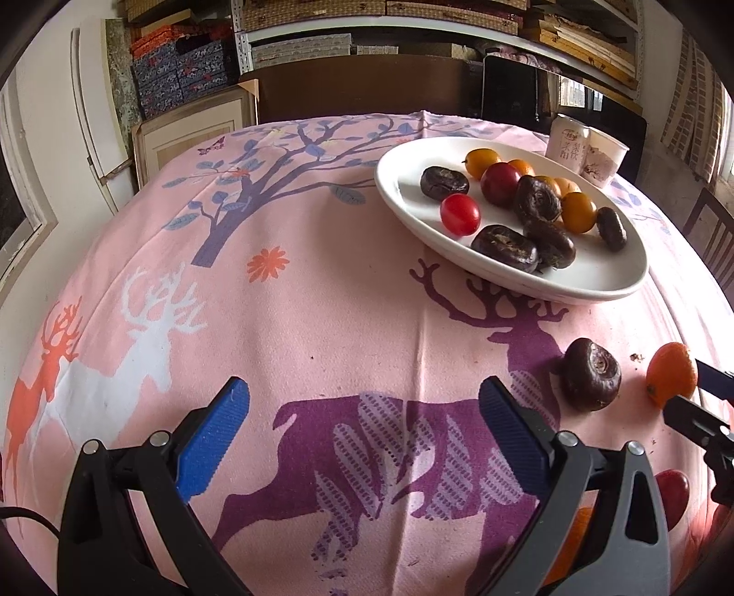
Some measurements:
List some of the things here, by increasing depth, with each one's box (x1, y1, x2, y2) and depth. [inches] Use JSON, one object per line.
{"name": "dark brown chestnut", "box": [561, 338, 622, 412], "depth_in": 4.1}
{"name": "dark brown chestnut", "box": [524, 219, 576, 269], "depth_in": 5.6}
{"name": "dark brown chestnut", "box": [471, 224, 539, 272], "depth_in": 5.8}
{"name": "white oval plate", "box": [375, 137, 648, 304], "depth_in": 6.5}
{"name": "red cherry tomato", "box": [440, 193, 481, 236], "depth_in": 6.9}
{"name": "dark brown chestnut", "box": [513, 176, 562, 224], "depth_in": 7.3}
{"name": "red cherry tomato", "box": [480, 162, 521, 208], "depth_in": 8.1}
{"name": "dark brown chestnut", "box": [420, 166, 470, 202], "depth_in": 8.2}
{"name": "paper cup", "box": [545, 114, 589, 174], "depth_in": 10.9}
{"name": "blue patterned box", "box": [182, 72, 232, 103], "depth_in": 32.0}

